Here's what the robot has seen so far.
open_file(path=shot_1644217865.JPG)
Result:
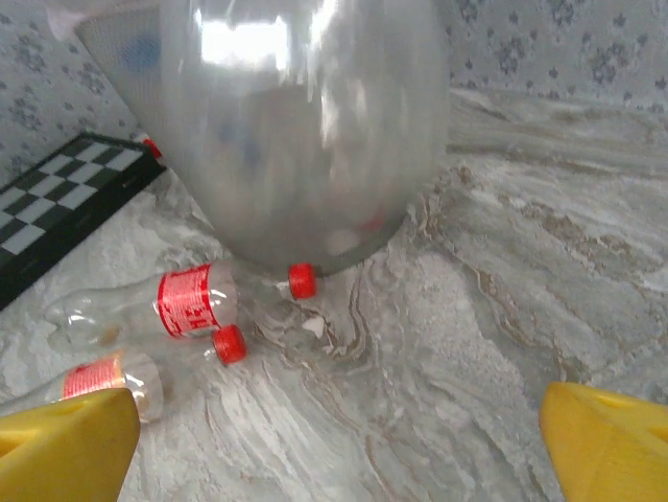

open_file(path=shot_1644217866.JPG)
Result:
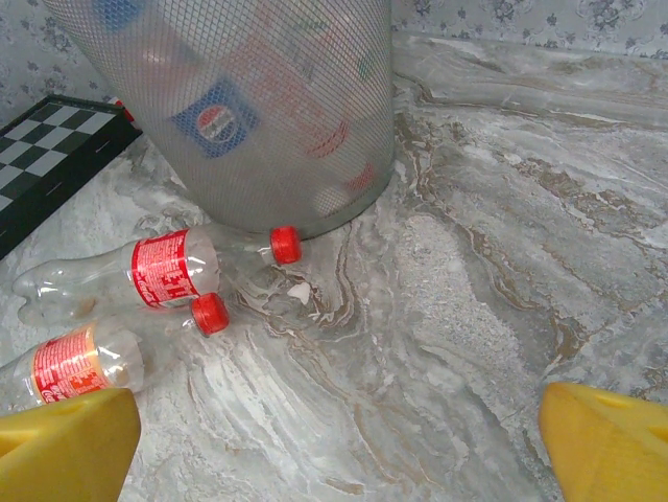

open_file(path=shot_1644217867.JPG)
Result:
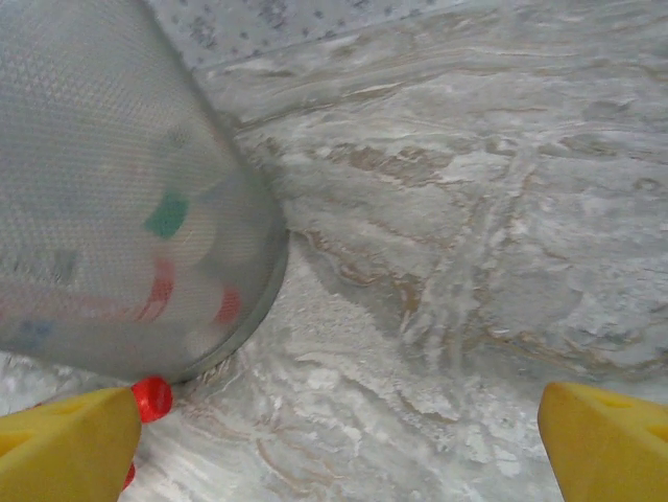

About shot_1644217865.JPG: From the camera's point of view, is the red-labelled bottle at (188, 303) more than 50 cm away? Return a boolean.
false
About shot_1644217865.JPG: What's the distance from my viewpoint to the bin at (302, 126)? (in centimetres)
25.8 cm
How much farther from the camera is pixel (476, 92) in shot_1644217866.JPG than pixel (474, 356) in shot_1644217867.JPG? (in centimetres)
19.8 cm
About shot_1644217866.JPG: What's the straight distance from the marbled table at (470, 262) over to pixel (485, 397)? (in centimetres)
10.7 cm
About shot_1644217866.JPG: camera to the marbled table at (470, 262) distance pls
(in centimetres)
32.3 cm
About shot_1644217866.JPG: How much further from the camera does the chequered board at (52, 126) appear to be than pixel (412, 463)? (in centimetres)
30.0 cm
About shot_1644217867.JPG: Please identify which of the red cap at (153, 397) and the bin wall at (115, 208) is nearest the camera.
the bin wall
